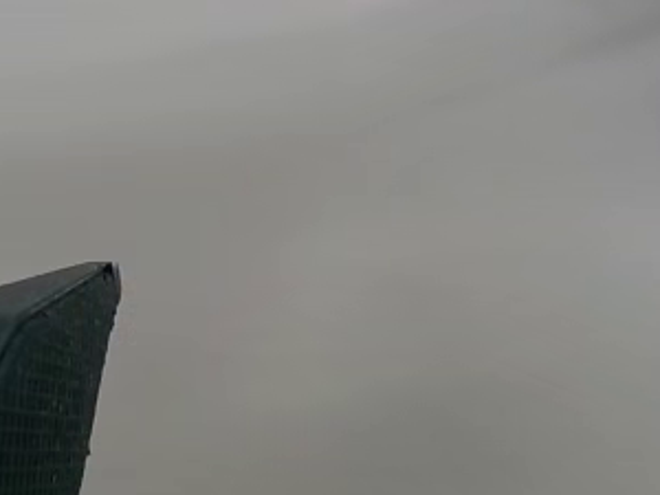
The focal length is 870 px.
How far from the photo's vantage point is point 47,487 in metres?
0.078

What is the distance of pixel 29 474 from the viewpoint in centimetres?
7.4

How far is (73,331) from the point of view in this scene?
0.087 m

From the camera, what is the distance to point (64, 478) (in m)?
0.084
